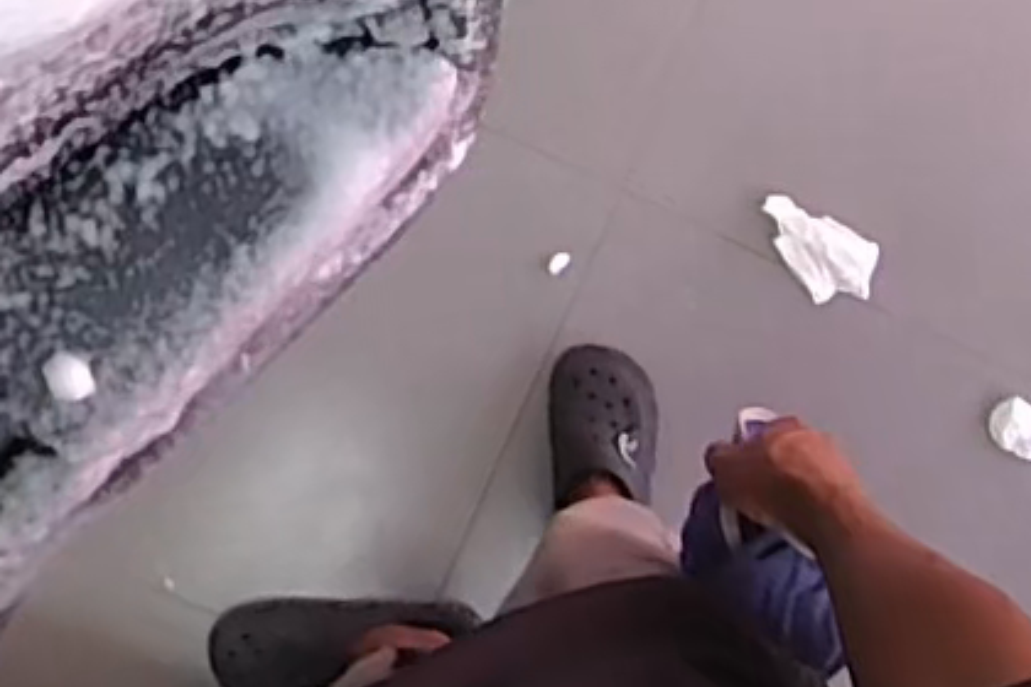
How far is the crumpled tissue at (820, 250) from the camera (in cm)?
159.3
